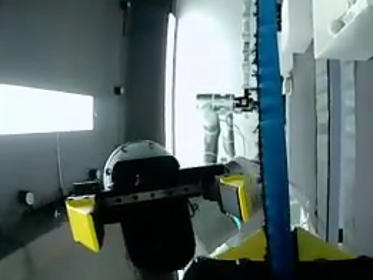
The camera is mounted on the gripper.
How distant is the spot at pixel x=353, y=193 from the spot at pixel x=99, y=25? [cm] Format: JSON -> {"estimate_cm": 429.2}
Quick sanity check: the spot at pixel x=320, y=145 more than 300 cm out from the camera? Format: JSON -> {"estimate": false}
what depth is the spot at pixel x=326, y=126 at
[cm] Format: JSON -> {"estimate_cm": 114.4}
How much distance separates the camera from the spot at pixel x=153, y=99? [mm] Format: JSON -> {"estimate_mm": 5093}
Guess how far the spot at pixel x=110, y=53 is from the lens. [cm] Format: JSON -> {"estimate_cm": 464.0}
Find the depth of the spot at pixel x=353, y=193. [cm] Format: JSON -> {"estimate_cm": 79.0}
